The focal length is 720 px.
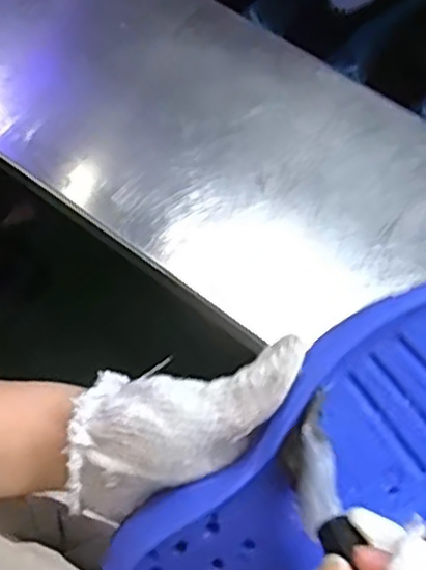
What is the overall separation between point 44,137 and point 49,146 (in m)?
0.012

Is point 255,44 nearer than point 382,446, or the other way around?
point 382,446

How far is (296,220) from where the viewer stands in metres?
0.577

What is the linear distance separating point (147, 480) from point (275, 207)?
0.985ft

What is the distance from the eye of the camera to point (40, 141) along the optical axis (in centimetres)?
62.1

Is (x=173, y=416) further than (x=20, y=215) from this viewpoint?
No

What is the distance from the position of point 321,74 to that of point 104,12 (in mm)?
212

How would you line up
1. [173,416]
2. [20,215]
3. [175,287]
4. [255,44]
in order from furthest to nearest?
[20,215], [255,44], [175,287], [173,416]

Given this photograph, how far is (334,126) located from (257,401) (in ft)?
1.150

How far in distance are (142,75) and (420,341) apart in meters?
0.410

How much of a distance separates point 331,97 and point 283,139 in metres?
0.062

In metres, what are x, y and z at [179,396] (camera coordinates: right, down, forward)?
(-0.015, 0.050, 0.331)

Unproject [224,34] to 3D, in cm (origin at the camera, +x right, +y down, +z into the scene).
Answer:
(1.0, -22.6, 64.4)

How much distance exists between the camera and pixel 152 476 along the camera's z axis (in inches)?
13.08

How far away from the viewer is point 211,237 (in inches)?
22.76

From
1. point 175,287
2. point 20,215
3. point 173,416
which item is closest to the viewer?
point 173,416

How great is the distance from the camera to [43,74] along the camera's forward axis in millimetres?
645

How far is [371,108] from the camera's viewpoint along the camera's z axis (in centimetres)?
61.7

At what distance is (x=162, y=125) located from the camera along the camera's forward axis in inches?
24.24

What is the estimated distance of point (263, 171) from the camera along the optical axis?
590 millimetres

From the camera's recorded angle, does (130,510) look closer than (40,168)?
Yes

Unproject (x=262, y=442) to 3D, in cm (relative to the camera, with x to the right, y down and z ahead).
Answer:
(2.2, 6.9, 32.3)

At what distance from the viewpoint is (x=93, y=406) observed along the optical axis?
342 millimetres
